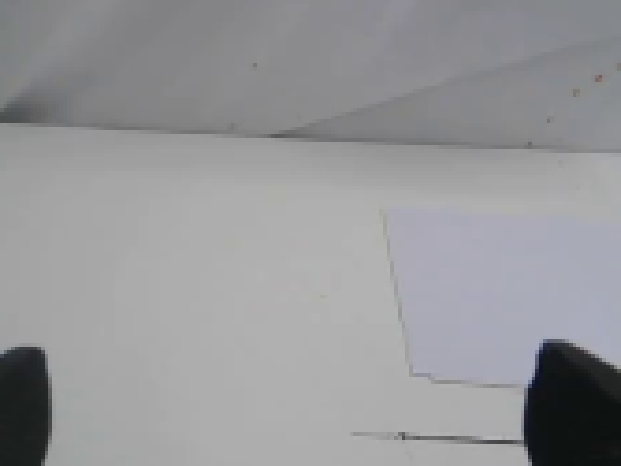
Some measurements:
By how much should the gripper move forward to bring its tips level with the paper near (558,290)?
34.6 centimeters
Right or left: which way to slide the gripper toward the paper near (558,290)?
Right
